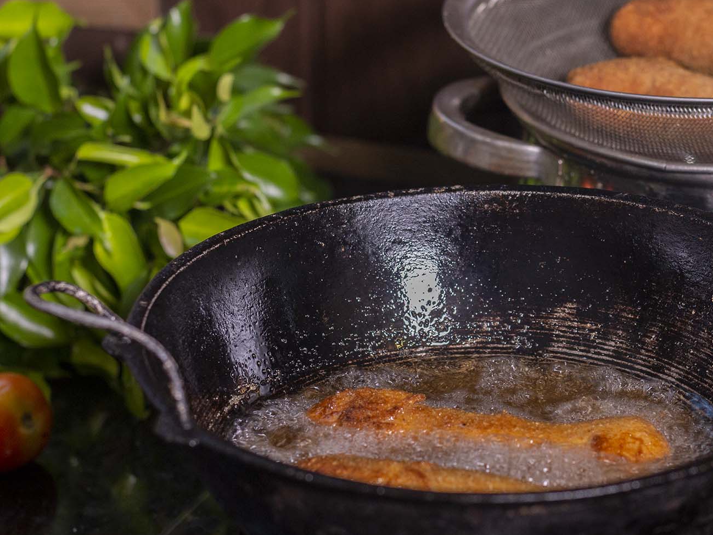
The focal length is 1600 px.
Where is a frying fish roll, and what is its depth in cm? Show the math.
Pixel: (487, 426)
Opposite edges: (313, 407), (667, 445)
Size in pixels = √((667 - 313)² + (445 - 407)²) = 356 px
Real size ≈ 13.8 cm
Distance = focal length · real size / size in pixels = 1600 · 13.8 / 356 = 62.0 cm
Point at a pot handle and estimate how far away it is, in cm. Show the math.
Pixel: (113, 327)
Opposite edges: (38, 283), (192, 422)
Size in pixels = √((192 - 38)² + (422 - 283)²) = 207 px
Real size ≈ 6.8 cm
Distance = focal length · real size / size in pixels = 1600 · 6.8 / 207 = 52.6 cm
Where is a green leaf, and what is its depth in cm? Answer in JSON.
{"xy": [26, 19], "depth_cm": 86.6}
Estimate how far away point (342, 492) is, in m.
0.494
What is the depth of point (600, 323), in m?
0.686
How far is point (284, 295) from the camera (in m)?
0.660
